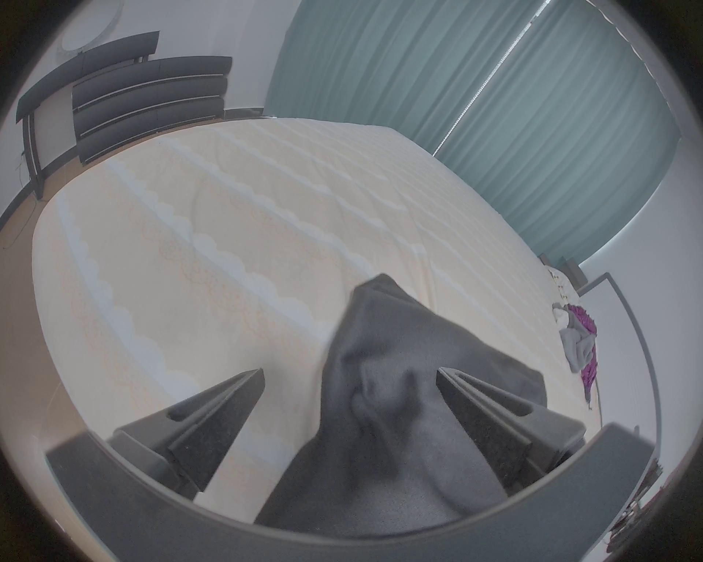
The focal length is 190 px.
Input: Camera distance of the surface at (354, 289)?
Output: 0.154 m.
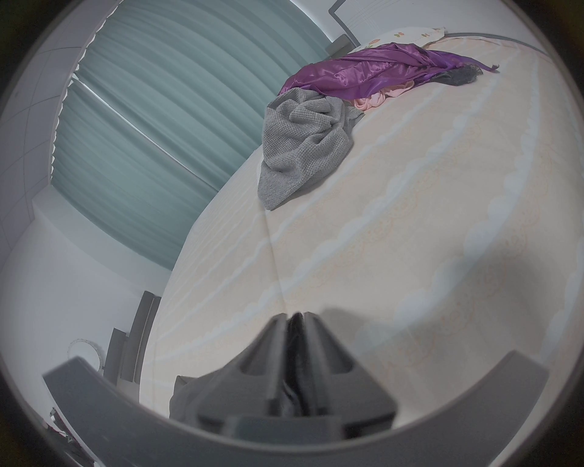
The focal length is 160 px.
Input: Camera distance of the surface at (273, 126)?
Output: 0.198 m.
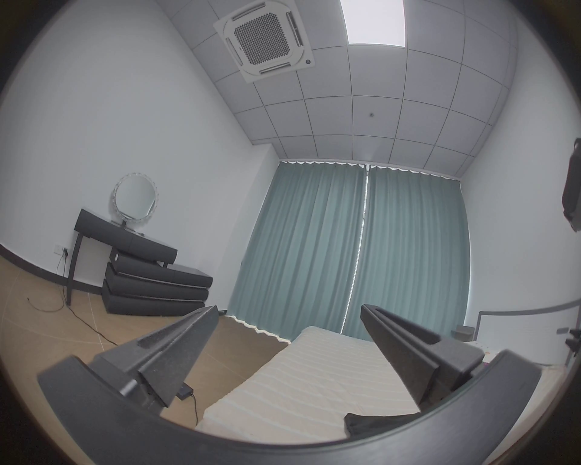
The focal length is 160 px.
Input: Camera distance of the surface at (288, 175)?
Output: 2.785 m.
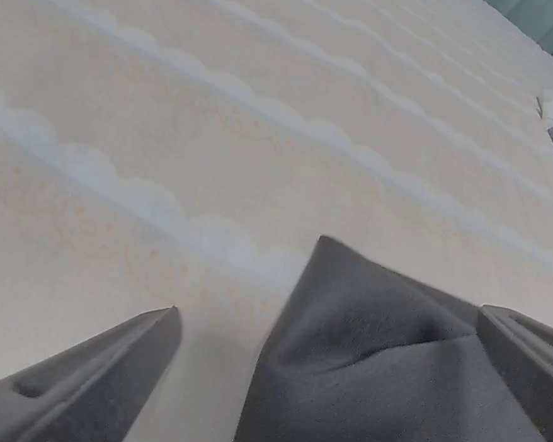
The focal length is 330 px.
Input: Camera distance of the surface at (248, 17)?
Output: 0.192 m.
